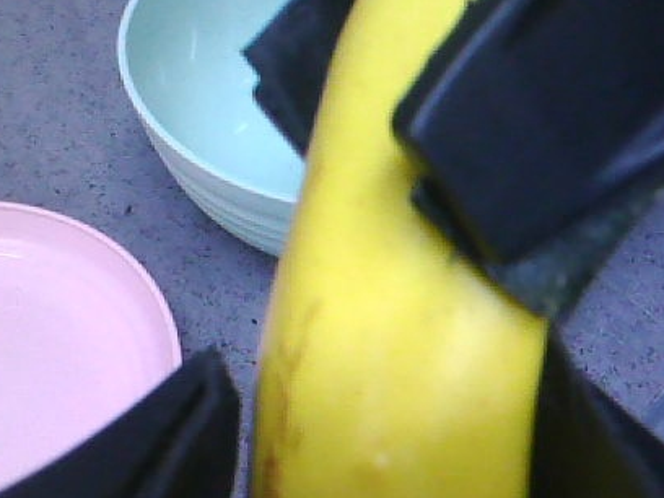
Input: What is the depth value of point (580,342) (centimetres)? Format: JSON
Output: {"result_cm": 36.9}
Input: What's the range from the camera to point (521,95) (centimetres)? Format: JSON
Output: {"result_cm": 9.0}
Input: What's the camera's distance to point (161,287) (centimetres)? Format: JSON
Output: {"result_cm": 38.0}
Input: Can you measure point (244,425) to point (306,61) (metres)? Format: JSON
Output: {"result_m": 0.243}
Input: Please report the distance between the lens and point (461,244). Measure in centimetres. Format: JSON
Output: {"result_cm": 9.8}
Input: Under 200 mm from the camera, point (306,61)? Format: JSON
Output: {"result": true}
